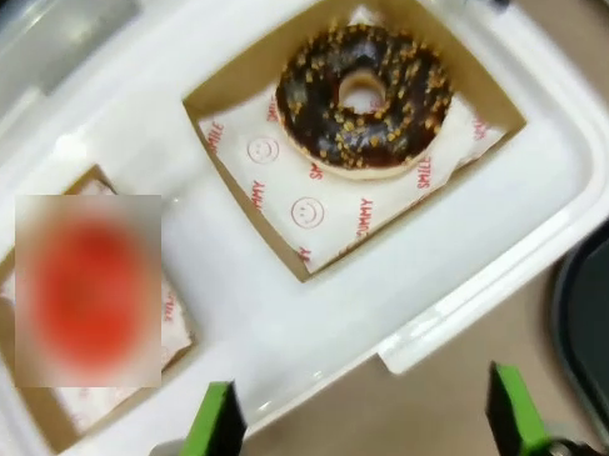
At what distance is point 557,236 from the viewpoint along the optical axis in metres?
0.208

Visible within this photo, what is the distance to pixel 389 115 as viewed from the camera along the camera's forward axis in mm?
218

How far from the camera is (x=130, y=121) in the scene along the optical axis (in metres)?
0.294

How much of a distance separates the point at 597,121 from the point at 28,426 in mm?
427

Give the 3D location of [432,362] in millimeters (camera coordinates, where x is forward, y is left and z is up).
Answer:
(232, -69, -73)

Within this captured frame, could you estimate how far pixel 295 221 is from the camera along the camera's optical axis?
9.79 inches

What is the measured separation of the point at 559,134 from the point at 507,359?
130 millimetres

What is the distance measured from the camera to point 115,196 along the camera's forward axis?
10.26 inches

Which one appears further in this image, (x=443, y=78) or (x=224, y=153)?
(x=224, y=153)

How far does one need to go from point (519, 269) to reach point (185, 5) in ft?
0.936

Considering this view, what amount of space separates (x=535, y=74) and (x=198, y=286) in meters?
0.232

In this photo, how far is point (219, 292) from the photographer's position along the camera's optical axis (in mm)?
260

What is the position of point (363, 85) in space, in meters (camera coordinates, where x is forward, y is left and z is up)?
(0.241, -0.032, 0.079)

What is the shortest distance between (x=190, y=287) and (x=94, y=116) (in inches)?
5.94

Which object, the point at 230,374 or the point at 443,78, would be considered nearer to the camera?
the point at 443,78

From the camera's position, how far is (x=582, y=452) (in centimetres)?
8.7

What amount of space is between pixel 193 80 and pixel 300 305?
16.5 centimetres

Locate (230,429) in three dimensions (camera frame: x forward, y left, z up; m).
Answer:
(0.130, 0.023, -0.062)

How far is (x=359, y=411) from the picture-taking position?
23.6cm

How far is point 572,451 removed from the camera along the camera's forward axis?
0.290 ft
